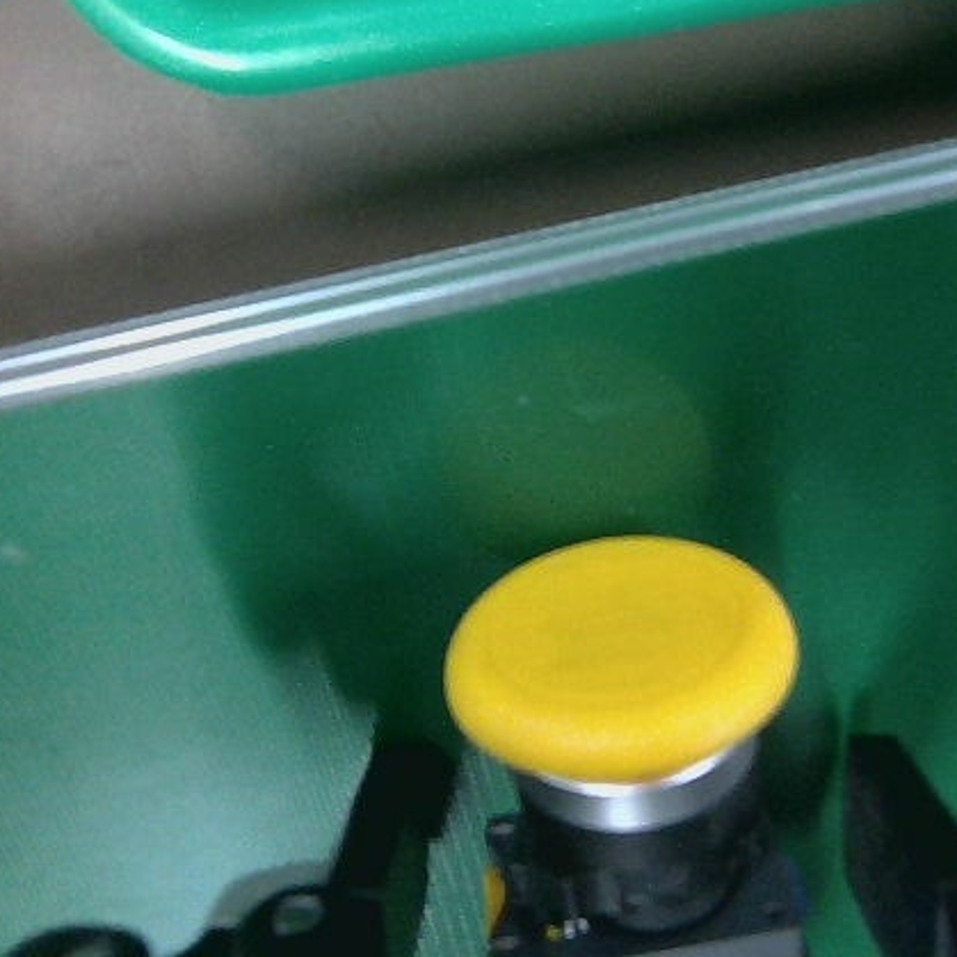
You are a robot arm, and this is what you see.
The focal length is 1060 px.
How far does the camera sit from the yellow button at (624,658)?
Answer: The estimated depth of the yellow button at (624,658) from the camera is 11.8 cm.
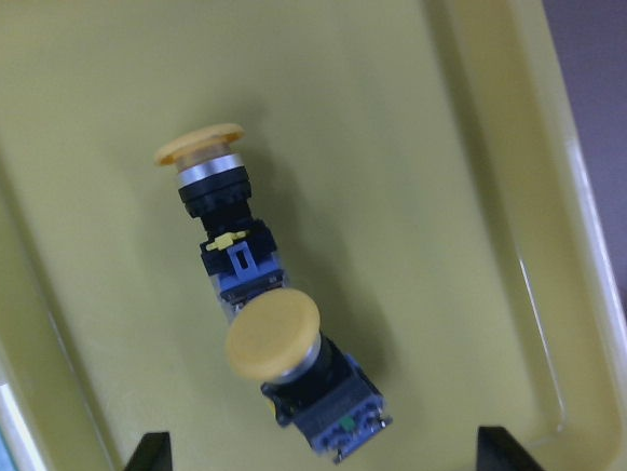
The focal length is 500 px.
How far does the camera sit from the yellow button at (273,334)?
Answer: The estimated depth of the yellow button at (273,334) from the camera is 18.0 cm.
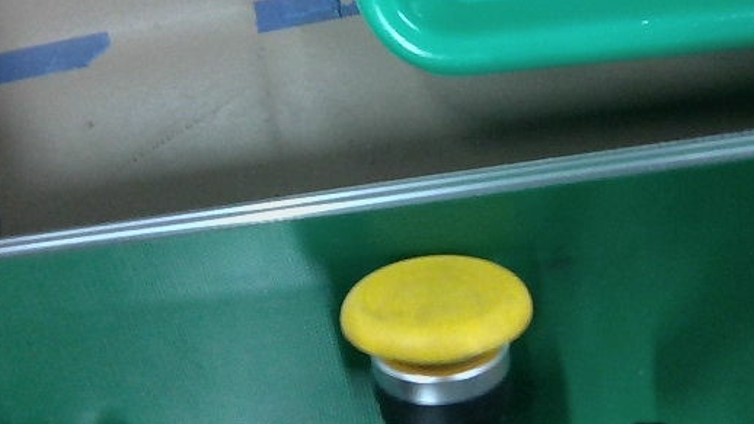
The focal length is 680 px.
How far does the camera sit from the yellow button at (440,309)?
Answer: The estimated depth of the yellow button at (440,309) from the camera is 14.4 cm.
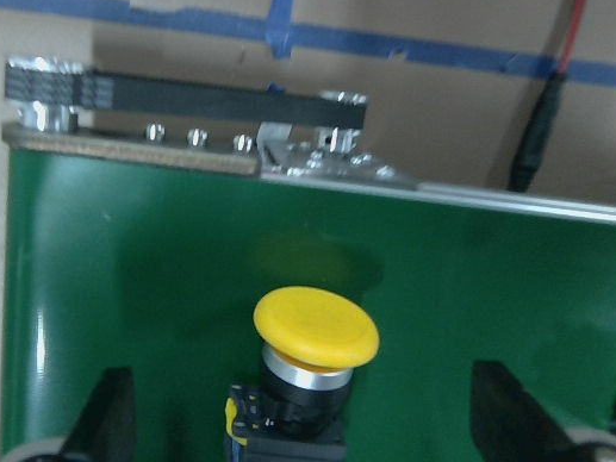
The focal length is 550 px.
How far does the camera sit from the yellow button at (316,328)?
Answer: The estimated depth of the yellow button at (316,328) from the camera is 16.9 cm.
